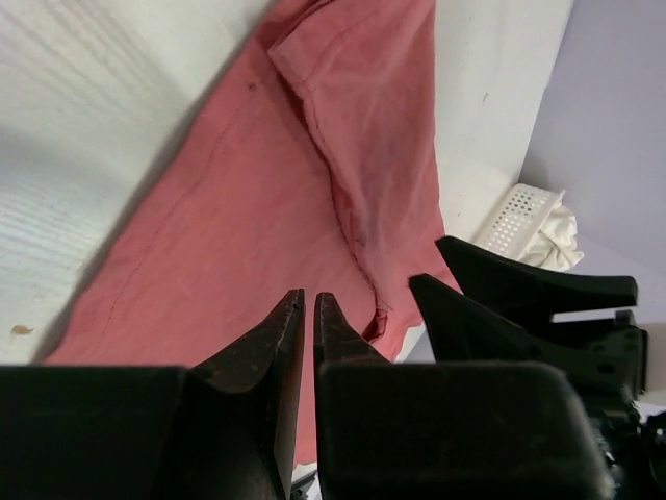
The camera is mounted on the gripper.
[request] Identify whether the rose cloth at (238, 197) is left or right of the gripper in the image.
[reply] The rose cloth at (238, 197)? left.
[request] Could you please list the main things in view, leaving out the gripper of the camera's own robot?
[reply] A cloth, a pale tabletop, another black robot gripper, and a white basket with fabric in it
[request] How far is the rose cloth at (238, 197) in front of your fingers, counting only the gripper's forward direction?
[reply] 0.063 m more.
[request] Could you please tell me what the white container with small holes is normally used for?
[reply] It is normally used for holding or storing things.
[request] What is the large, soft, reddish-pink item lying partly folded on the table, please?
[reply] A piece of cloth, possibly a garment
